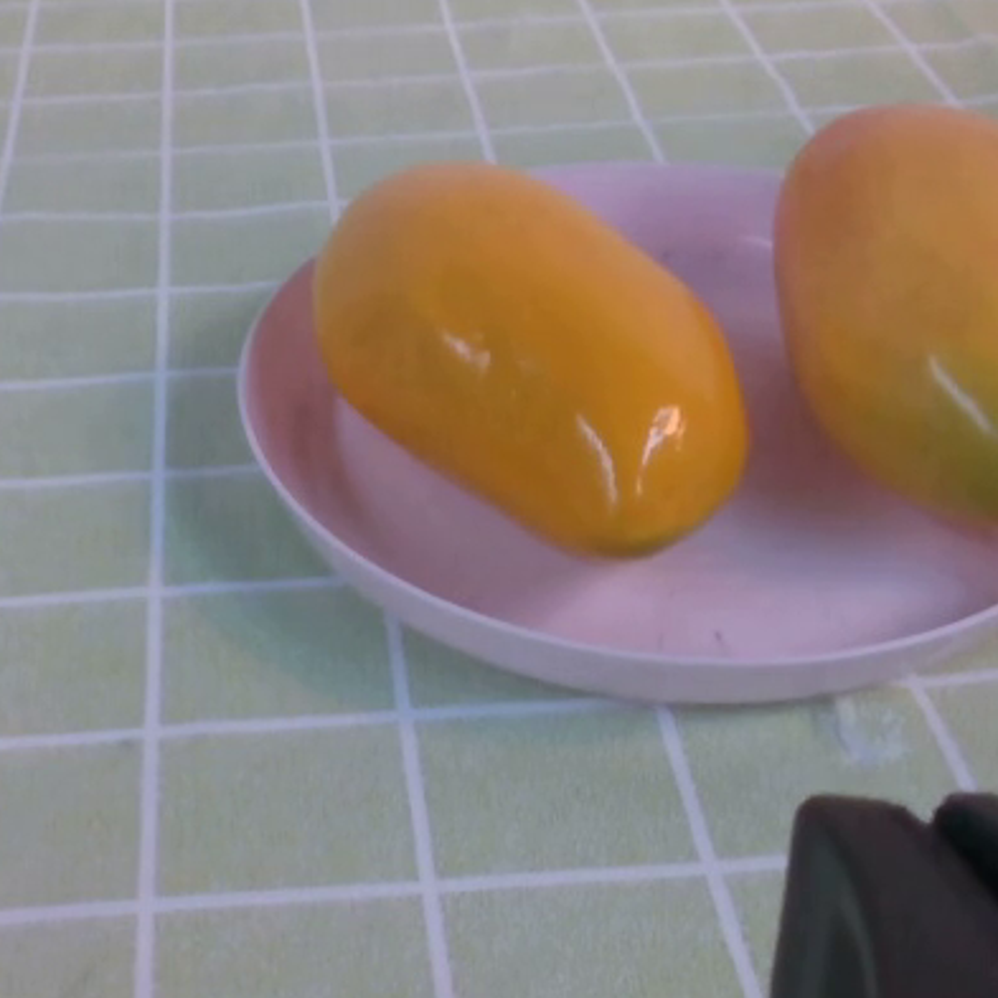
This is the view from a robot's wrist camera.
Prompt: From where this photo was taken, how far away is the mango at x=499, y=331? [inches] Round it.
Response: 12 inches.

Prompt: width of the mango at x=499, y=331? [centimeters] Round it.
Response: 6 centimeters wide.

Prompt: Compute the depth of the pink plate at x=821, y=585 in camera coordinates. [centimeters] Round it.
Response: The camera is 31 centimeters from the pink plate at x=821, y=585.

